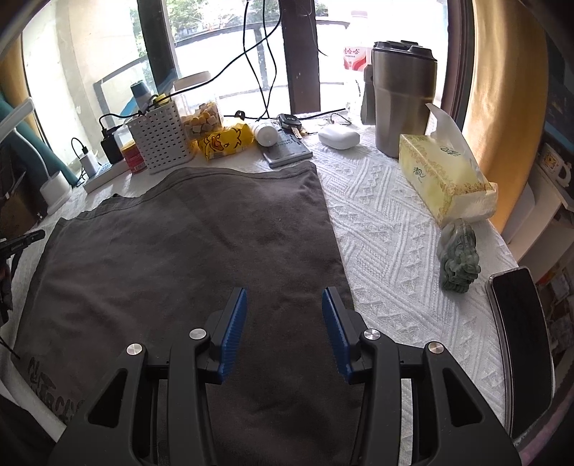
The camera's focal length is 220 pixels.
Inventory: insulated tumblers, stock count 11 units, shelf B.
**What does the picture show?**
Two black gripper fingers with blue tips hover over a dark grey cloth on a white-covered table, with a tumbler, a tissue box, a phone and other items around it near a window.

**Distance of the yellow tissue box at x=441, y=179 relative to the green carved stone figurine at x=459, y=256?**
It comes to 3.1 inches.

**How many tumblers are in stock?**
There are 11 units in stock.

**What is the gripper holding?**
Nothing

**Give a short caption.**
Dark cloth on a cluttered table by a window

